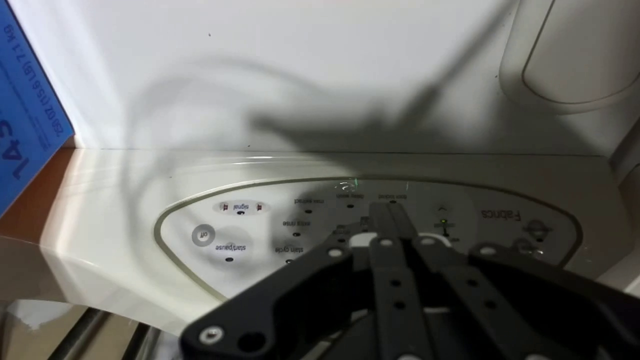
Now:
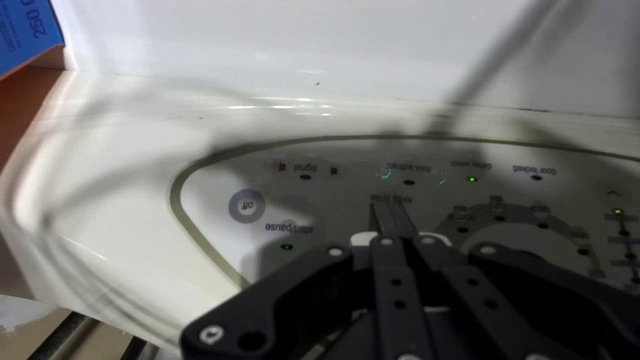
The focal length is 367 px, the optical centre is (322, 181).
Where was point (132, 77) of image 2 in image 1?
[122, 150]
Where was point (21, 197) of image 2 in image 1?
[60, 240]
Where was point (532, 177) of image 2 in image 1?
[390, 201]
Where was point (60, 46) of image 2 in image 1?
[72, 135]
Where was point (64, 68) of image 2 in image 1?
[75, 147]
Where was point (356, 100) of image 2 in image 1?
[276, 155]
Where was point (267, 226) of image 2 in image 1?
[216, 247]
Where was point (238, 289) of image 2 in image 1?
[200, 287]
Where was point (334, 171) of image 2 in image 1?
[259, 207]
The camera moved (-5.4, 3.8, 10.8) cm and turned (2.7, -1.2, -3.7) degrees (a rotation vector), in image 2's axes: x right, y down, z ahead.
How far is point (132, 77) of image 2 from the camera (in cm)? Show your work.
In image 1: (122, 150)
Lens distortion: small
Without the rotation = (122, 150) rotated by (-2.7, 1.2, 3.7) degrees = (134, 155)
Shift in y = 155 - 77 = 78 px
Pixels from centre = 155 - 181 = -26 px
Depth = (focal length · move down - pixels from centre · move ahead) / shift = (367 · 3.8 - (-26) · 10.8) / 78 = (1394.6 - (-280.8)) / 78 = 1675.4 / 78 = 21.5 cm
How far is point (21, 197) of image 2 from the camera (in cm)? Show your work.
In image 1: (60, 240)
Lens distortion: small
Without the rotation = (60, 240) rotated by (-2.7, 1.2, 3.7) degrees = (66, 240)
Shift in x = 66 - 21 = 45 px
Pixels from centre = 66 - 322 = -256 px
Depth = (focal length · move right - pixels from centre · move ahead) / shift = (367 · (-5.4) - (-256) · 10.8) / 45 = (-1981.8 - (-2764.8)) / 45 = 783 / 45 = 17.4 cm
